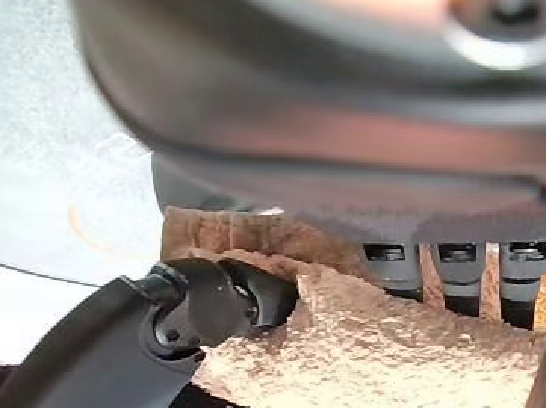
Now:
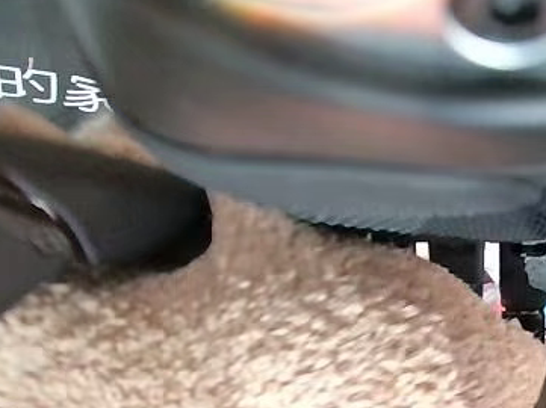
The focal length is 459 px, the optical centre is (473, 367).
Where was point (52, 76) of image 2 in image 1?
hidden
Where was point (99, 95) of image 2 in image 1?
hidden
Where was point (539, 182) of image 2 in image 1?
on the gripper
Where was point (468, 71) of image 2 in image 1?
on the gripper
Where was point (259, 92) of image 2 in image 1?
on the gripper
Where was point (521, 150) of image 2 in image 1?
on the gripper
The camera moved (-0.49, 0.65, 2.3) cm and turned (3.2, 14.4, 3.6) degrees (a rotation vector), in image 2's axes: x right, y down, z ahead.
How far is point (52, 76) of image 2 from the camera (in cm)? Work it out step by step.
Same point in image 1: hidden, so can't triangulate
Estimated depth ≈ 24.7 cm
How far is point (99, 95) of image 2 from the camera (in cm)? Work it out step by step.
Same point in image 1: hidden, so can't triangulate
Estimated depth ≈ 26.5 cm
